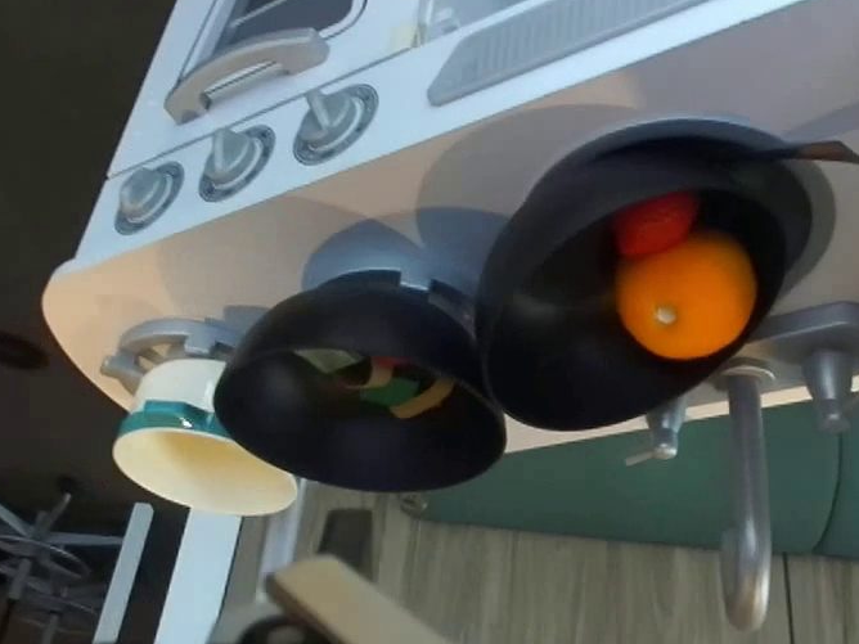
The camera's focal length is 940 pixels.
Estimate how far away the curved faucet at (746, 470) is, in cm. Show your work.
Real span: about 15.0 cm
Endpoints: (746, 374), (746, 629)
Span in pixels = 629 - 374 = 255 px
Distance = focal length * real span / span in pixels = 940 * 15.0 / 255 = 55.3 cm
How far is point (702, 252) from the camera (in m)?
0.48
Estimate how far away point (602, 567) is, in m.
1.72
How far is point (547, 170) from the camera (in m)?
0.48
